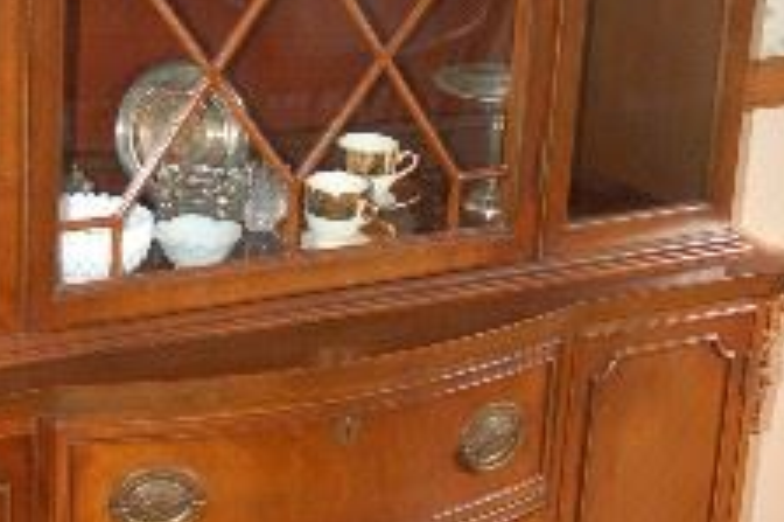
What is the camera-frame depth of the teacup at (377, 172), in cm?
200.4
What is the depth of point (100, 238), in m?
1.88
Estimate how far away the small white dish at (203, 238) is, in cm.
194.7
